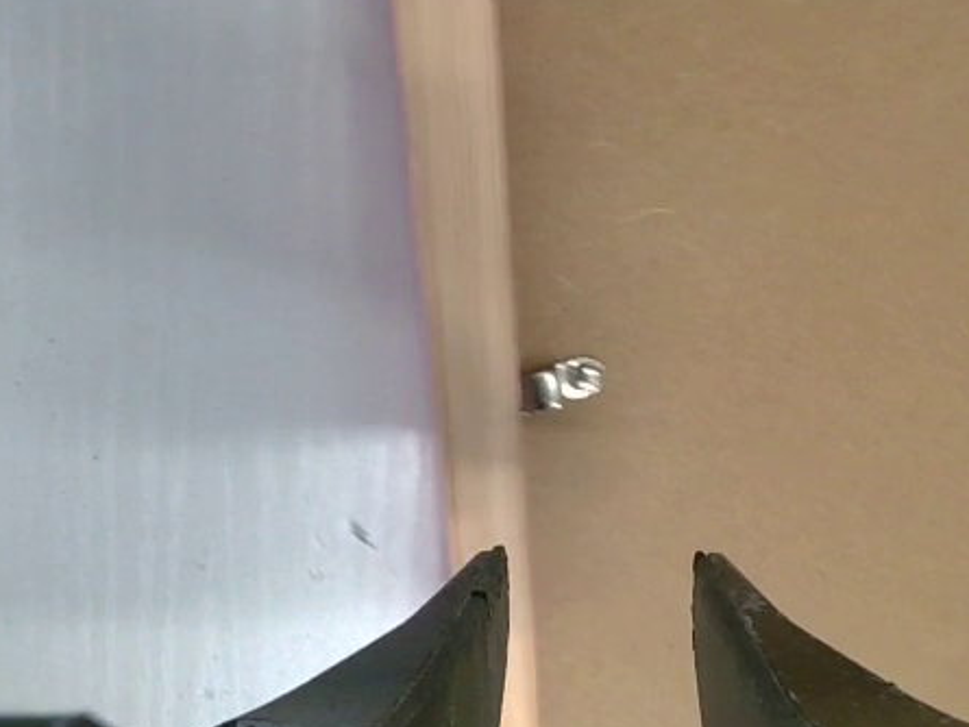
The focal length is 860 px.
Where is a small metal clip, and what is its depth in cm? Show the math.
Location: (578, 377)
Opposite edges: (524, 397), (604, 369)
Span in the image = √((604 - 524)² + (397 - 369)²) = 85 px
Real span ≈ 1.7 cm
Depth = focal length · real span / span in the image = 860 · 1.7 / 85 = 17.2 cm
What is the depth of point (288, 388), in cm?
15.9
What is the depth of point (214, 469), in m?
0.16
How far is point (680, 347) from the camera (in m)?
0.18
